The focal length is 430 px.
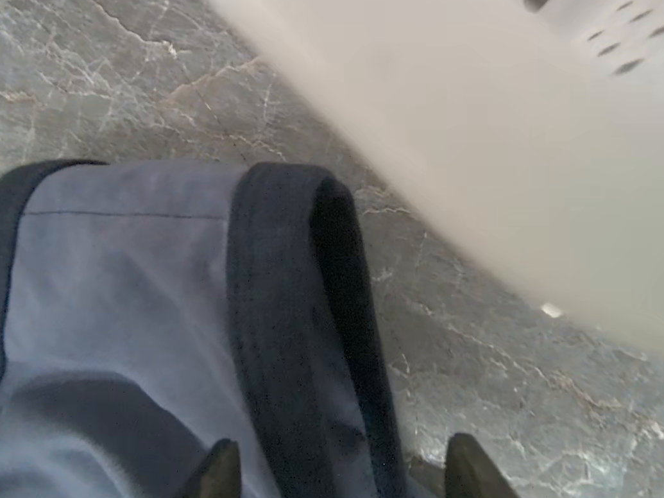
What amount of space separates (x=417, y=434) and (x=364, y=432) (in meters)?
0.016

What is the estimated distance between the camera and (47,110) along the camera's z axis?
0.137 metres

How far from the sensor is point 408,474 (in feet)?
0.418

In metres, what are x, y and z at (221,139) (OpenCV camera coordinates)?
(-0.034, -0.032, 0.134)

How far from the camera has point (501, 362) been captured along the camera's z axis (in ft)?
0.419

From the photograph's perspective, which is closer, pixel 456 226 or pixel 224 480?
pixel 224 480

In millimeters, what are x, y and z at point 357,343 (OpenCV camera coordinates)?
(7, 25, 123)

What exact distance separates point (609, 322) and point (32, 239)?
0.166 meters

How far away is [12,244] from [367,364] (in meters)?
0.104

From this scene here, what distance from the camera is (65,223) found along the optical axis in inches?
4.66

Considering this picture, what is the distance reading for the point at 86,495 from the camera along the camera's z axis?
126 mm

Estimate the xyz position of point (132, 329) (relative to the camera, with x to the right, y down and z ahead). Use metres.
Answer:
(-0.054, 0.020, 0.120)

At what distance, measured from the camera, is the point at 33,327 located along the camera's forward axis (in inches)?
4.88

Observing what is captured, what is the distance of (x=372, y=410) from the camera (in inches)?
4.89

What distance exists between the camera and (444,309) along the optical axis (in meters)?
0.129

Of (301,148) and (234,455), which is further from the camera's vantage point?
(301,148)

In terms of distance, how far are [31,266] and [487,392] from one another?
0.134m

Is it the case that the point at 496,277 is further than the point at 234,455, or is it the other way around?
the point at 496,277

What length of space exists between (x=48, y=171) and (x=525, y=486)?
0.160 metres

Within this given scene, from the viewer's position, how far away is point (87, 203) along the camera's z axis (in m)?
0.117

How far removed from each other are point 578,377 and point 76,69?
0.585ft
